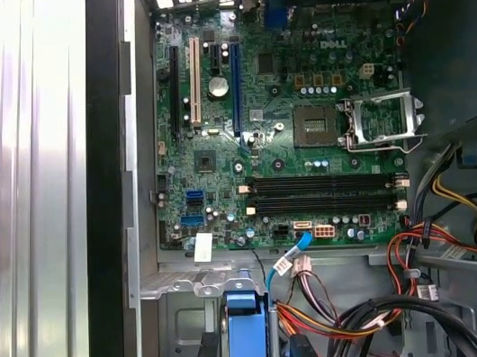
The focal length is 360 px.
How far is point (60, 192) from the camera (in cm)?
37.2
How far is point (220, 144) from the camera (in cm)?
35.2
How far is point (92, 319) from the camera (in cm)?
18.9
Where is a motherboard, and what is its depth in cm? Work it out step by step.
Location: (258, 170)
Edge pixels: (277, 30), (283, 245)
Size in pixels = √((283 − 277)² + (245 − 30)²) = 215 px
Real size ≈ 21.6 cm
Distance from the camera = focal length × real size / size in pixels = 360 × 21.6 / 215 = 36.2 cm
